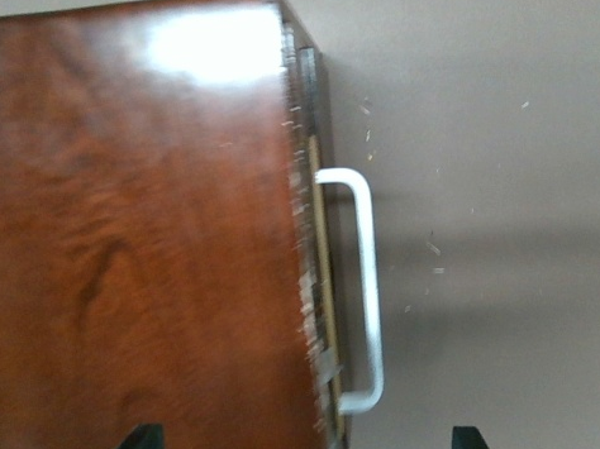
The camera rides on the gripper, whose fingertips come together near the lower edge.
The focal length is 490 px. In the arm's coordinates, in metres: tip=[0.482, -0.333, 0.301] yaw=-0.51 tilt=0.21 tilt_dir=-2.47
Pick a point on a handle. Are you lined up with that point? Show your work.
Handle: at (343, 177)
Going straight down, the gripper lands at: (353, 232)
Offset right in the image ≈ 0.002 m
Offset up in the image ≈ 0.070 m
Image right, in the arm's axes = (cos(yaw), sin(yaw)) = (cos(-0.51), sin(-0.51)) = (0.873, -0.488)
Image up, in the arm's axes = (-sin(yaw), cos(yaw)) = (0.488, 0.873)
Move = offset right × image right + offset up × image up = 0.002 × (0.873, -0.488) + 0.070 × (0.488, 0.873) = (0.036, 0.060) m
Goal = tip + move = (0.482, -0.333) + (0.036, 0.060) = (0.518, -0.273) m
Distance to move = √(0.036² + 0.060²) = 0.070 m
Lined up (within 0.02 m)? 0.070 ≥ 0.02, so no
